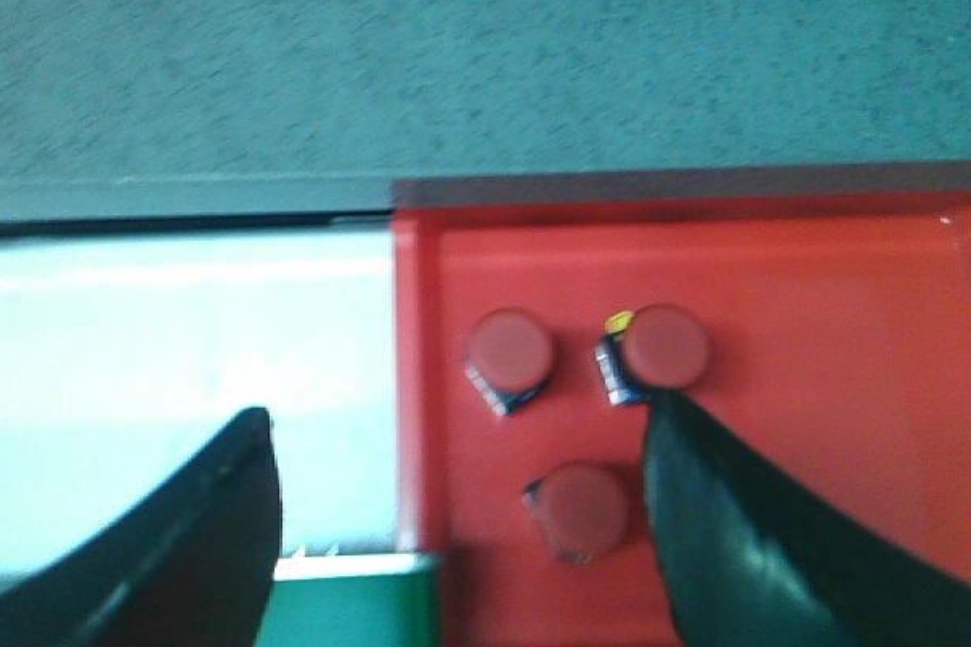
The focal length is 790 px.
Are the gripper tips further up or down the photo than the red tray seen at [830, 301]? Down.
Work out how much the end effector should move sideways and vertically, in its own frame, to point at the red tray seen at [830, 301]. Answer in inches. Right 7.7 in; down 4.1 in.
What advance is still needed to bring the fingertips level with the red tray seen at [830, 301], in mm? Approx. 287 mm.
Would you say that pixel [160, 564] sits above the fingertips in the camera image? No.
